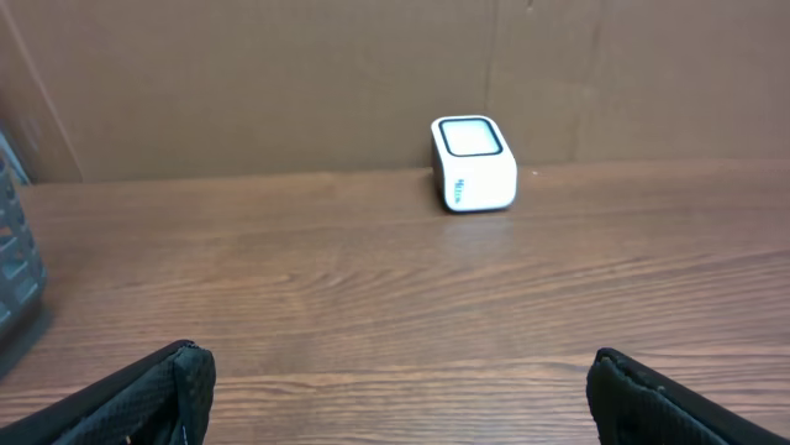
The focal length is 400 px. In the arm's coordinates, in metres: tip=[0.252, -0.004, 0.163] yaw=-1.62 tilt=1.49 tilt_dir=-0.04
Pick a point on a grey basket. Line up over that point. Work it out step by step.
Grey basket: pixel (22, 272)
Where the gripper would land: below the picture
Gap right in the picture: about -0.294 m
Gap up in the picture: about 0.181 m
Picture right, in the arm's axes = (cos(yaw), sin(yaw)) = (cos(-1.62), sin(-1.62)) = (-0.049, -0.999)
Picture up, in the arm's axes = (-sin(yaw), cos(yaw)) = (0.999, -0.049)
Move = gap right * picture right + gap up * picture up = -0.294 * (-0.049, -0.999) + 0.181 * (0.999, -0.049) = (0.195, 0.285) m
Target = tip + move = (0.252, -0.004) + (0.195, 0.285) = (0.447, 0.281) m
Length of the move = sqrt(0.195^2 + 0.285^2) = 0.345 m
Already lined up (within 0.02 m)? 0.345 >= 0.02, so no
